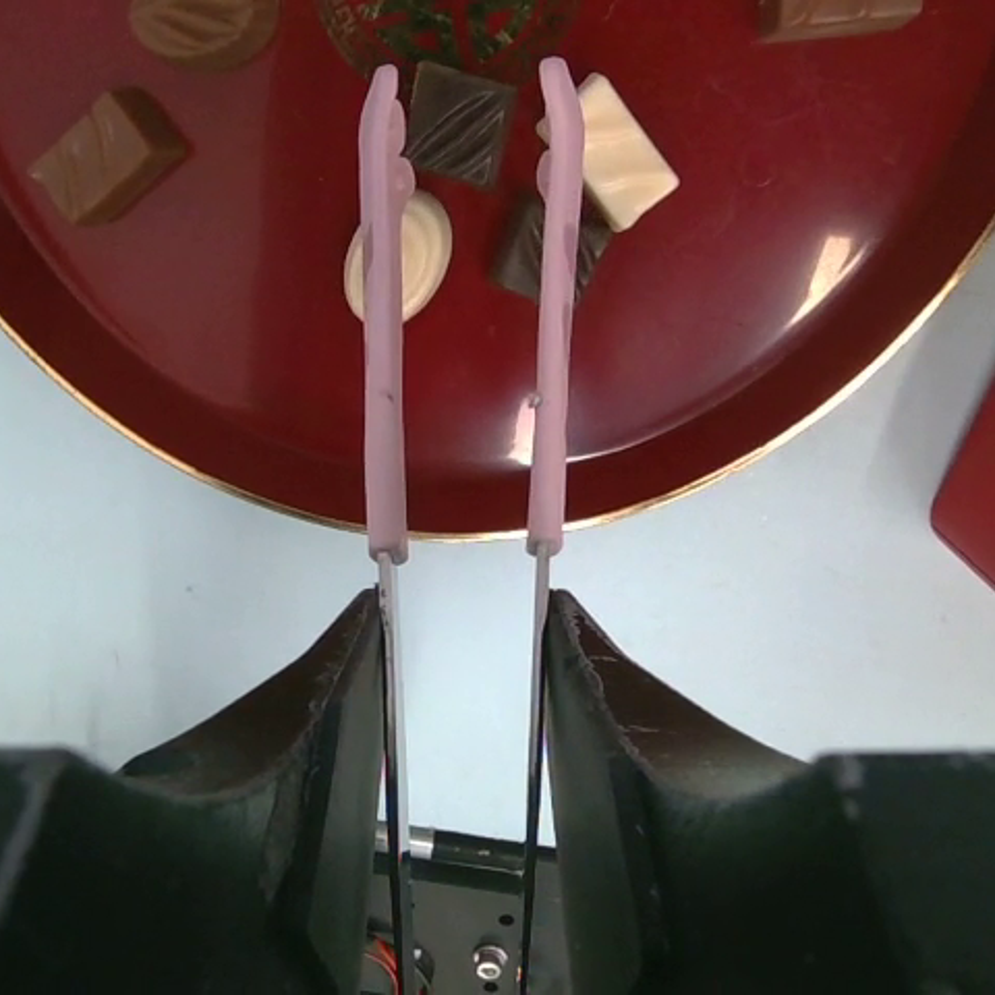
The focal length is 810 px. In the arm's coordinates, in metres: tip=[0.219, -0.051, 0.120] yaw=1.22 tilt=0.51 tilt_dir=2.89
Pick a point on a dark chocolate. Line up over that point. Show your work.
Dark chocolate: pixel (461, 112)
Where the gripper would land: (489, 433)
Error right in the image: about -0.005 m
Error up in the image: about 0.089 m
Image right, in the arm's axes = (cos(yaw), sin(yaw)) = (cos(1.22), sin(1.22)) = (0.344, 0.939)
Image up, in the arm's axes = (-sin(yaw), cos(yaw)) = (-0.939, 0.344)
Move = error right * image right + error up * image up = -0.005 * (0.344, 0.939) + 0.089 * (-0.939, 0.344) = (-0.085, 0.026) m
Goal = tip + move = (0.219, -0.051) + (-0.085, 0.026) = (0.134, -0.025) m
Distance to move = sqrt((-0.085)^2 + 0.026^2) = 0.089 m
Lined up before moving (within 0.02 m)? 0.089 >= 0.02, so no
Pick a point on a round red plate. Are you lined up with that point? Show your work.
Round red plate: pixel (848, 166)
Where the gripper would land: (489, 433)
Error right in the image: about 0.097 m
Error up in the image: about 0.076 m
Image right, in the arm's axes = (cos(yaw), sin(yaw)) = (cos(1.22), sin(1.22)) = (0.344, 0.939)
Image up, in the arm's axes = (-sin(yaw), cos(yaw)) = (-0.939, 0.344)
Move = error right * image right + error up * image up = 0.097 * (0.344, 0.939) + 0.076 * (-0.939, 0.344) = (-0.038, 0.117) m
Goal = tip + move = (0.219, -0.051) + (-0.038, 0.117) = (0.181, 0.066) m
Distance to move = sqrt((-0.038)^2 + 0.117^2) = 0.123 m
Lined up (within 0.02 m)? 0.123 >= 0.02, so no
